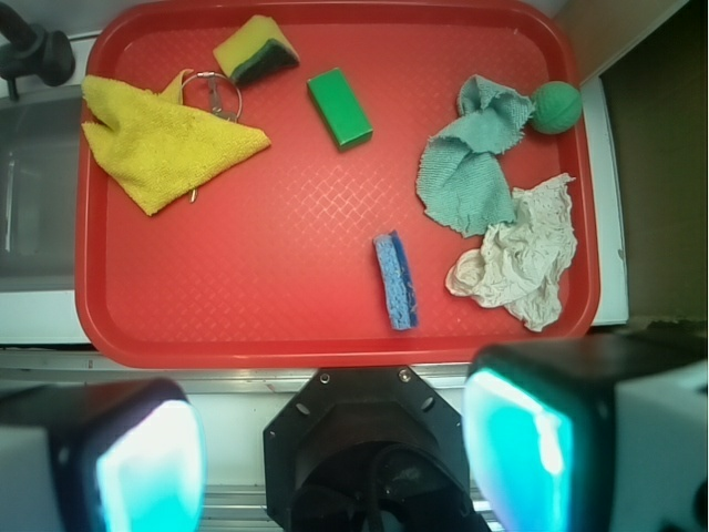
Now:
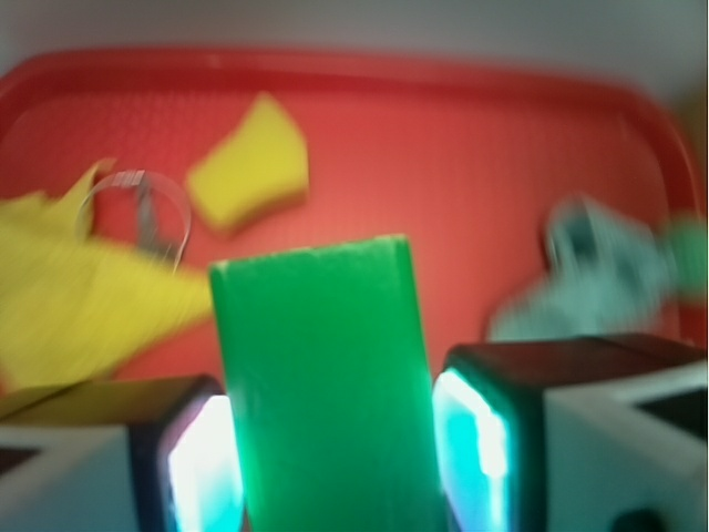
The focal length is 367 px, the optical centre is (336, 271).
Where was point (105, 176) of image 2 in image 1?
[189, 77]
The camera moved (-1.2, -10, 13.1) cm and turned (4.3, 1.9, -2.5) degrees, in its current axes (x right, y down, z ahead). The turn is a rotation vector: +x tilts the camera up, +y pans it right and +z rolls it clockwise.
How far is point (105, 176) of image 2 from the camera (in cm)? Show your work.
Match in image 1: (189, 77)
Lens distortion: too large to triangulate
Depth ≈ 18.5 cm
